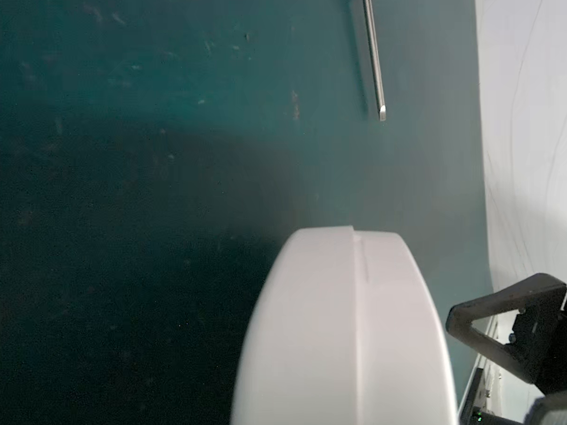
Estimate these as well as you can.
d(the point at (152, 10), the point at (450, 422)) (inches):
5
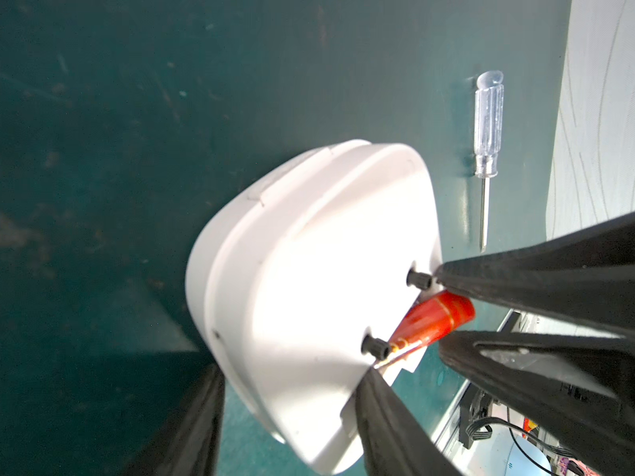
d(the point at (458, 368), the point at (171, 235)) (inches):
5
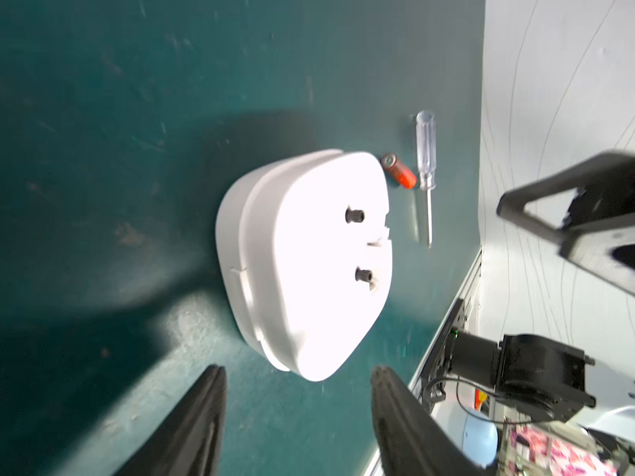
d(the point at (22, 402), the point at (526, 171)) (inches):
28
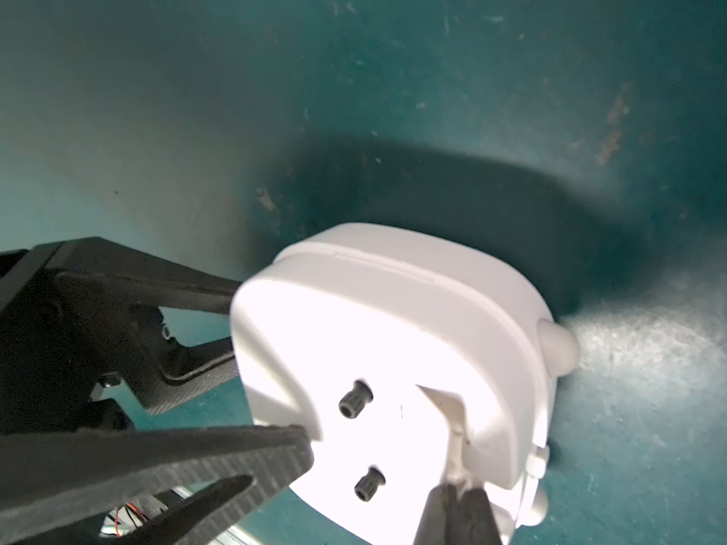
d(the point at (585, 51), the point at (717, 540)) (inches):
5
